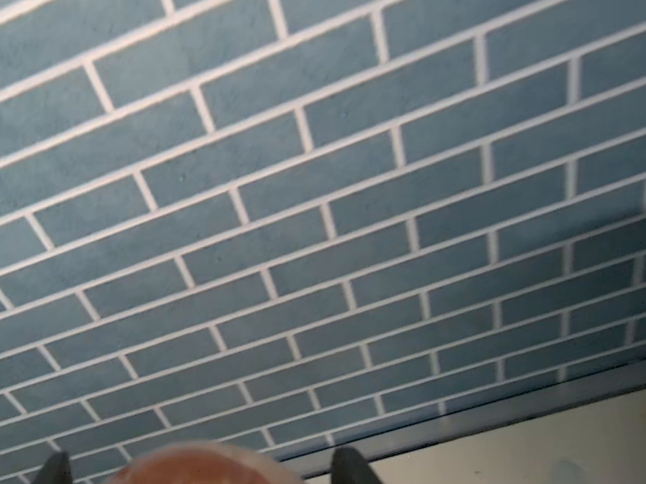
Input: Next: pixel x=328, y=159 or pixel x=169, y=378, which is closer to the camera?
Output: pixel x=328, y=159
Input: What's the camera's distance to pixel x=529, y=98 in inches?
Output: 15.7
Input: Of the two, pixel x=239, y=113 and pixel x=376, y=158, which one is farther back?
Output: pixel x=376, y=158
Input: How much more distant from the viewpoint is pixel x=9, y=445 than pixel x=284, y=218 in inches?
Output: 3.0
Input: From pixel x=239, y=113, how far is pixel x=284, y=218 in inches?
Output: 3.8
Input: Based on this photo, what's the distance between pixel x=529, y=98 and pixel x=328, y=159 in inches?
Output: 5.8
